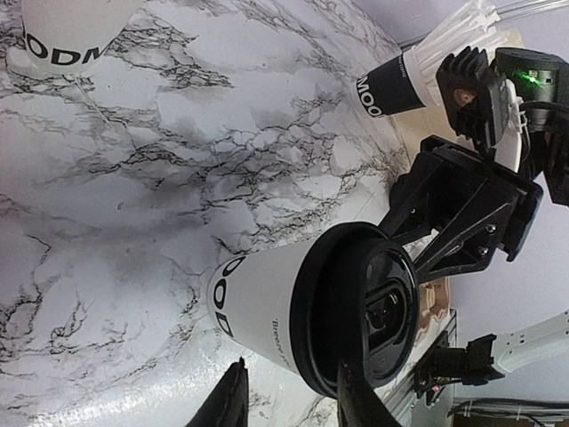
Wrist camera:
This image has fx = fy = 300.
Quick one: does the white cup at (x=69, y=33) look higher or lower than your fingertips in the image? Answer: Higher
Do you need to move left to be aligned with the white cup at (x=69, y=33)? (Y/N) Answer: Y
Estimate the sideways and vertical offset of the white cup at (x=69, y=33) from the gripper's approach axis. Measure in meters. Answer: Left by 0.113 meters, up by 0.130 meters
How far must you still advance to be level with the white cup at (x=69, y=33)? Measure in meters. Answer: Approx. 0.070 meters
